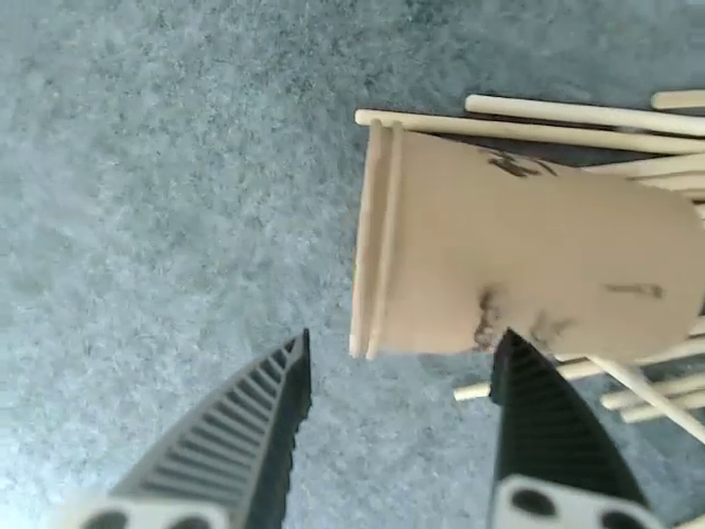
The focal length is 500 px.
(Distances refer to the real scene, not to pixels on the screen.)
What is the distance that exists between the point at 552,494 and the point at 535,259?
0.067 m

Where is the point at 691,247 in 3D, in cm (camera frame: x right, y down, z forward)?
(9.5, -0.5, 13.9)

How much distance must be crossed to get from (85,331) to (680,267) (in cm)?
23.4

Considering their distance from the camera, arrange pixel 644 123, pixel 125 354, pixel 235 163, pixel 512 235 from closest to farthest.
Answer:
pixel 512 235 < pixel 644 123 < pixel 235 163 < pixel 125 354

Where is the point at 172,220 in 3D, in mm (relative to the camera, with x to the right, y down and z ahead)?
(-75, -19, 211)

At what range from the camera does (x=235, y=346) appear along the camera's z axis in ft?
0.720

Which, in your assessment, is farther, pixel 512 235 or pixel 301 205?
pixel 301 205

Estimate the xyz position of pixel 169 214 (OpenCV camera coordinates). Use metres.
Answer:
(-0.076, -0.022, 0.210)

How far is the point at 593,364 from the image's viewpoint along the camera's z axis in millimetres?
194

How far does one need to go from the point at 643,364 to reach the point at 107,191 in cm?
22.8

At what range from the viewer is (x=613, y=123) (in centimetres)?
17.4

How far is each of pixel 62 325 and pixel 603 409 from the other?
0.783 ft

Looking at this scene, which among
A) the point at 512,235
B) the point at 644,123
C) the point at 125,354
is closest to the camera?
the point at 512,235

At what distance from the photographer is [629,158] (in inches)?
6.99

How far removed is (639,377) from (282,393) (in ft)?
0.507

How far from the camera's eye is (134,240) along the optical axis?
0.215 meters

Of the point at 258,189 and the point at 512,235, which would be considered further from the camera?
the point at 258,189

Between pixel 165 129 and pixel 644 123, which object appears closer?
pixel 644 123

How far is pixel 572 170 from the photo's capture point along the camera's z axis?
0.468 feet

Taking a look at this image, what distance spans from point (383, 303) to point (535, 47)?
0.372 ft

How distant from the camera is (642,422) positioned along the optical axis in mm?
199

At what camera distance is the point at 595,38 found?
17.1 cm

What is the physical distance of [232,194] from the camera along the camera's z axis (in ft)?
0.670
